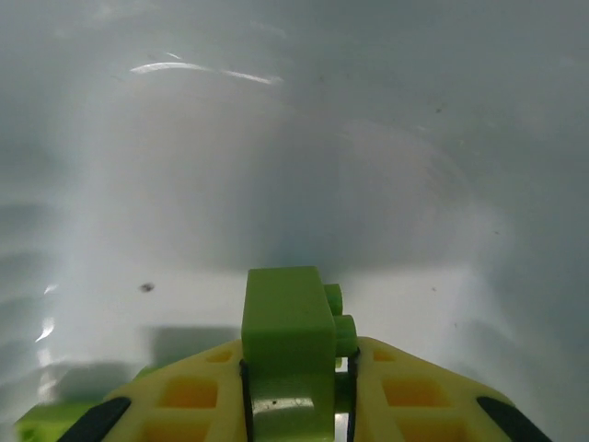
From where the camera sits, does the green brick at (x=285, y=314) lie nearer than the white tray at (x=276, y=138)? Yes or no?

yes

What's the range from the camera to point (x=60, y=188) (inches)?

4.2 in

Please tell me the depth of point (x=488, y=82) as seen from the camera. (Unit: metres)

0.109 m

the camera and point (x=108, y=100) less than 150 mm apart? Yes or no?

yes

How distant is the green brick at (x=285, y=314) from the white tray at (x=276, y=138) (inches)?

2.1 in

